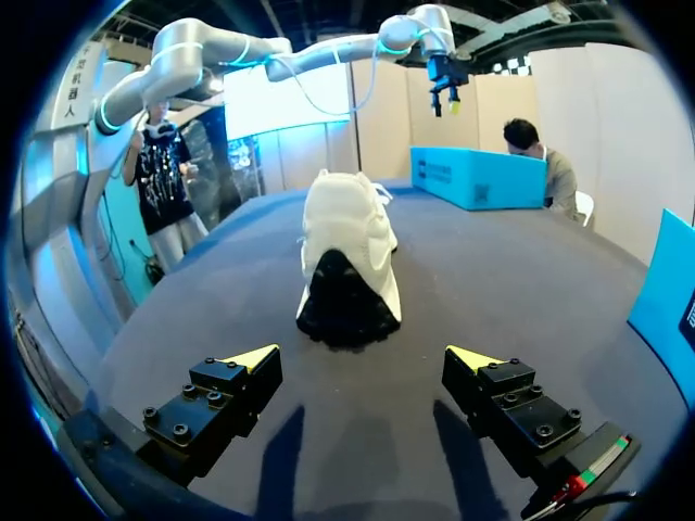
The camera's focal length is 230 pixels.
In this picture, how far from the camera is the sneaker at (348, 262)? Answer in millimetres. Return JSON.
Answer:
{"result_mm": 146}
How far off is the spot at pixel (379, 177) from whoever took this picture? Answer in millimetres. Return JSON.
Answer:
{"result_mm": 1999}
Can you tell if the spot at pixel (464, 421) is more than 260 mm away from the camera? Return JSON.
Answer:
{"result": false}
